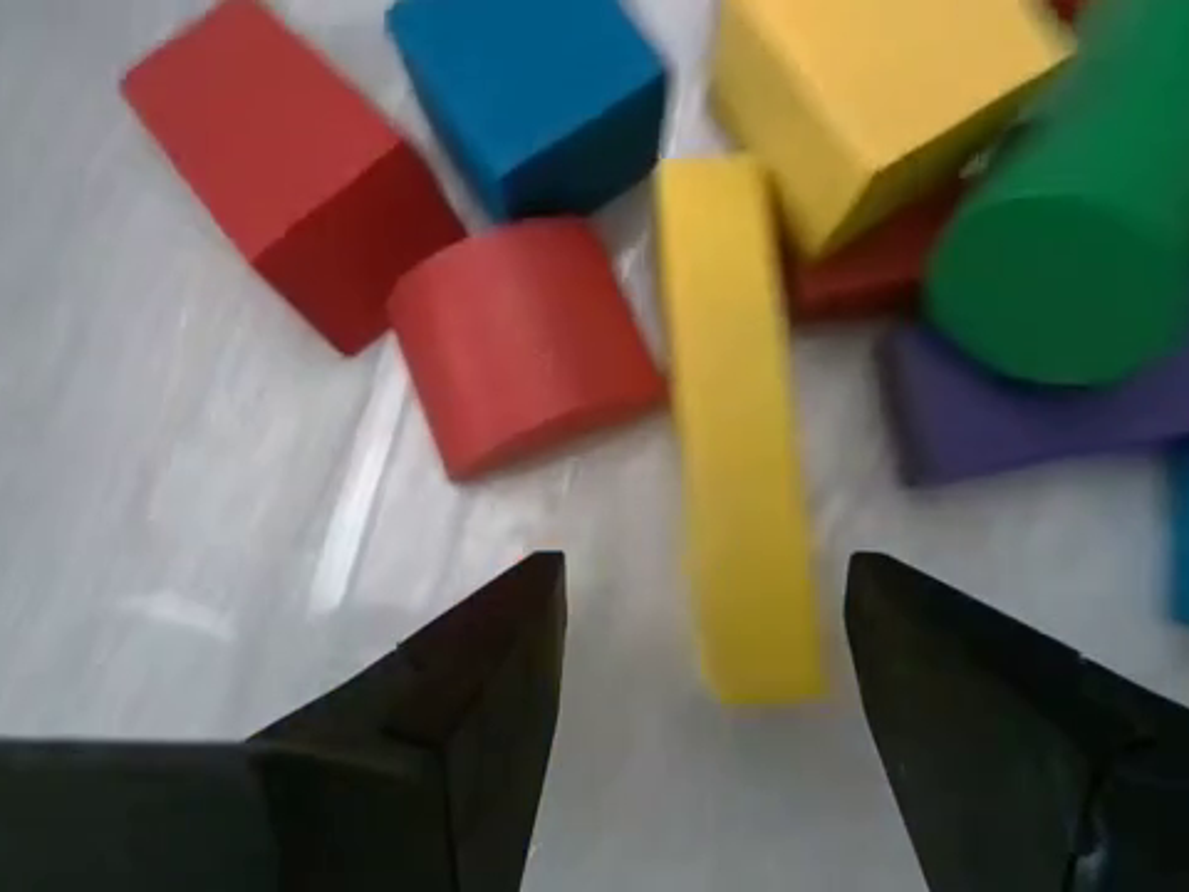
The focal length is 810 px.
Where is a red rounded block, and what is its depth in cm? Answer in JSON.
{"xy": [528, 345], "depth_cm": 11.4}
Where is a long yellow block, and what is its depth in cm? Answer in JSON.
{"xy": [739, 447], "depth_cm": 10.9}
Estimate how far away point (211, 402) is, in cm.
13.5
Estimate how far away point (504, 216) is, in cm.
12.2
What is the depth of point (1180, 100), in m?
0.103
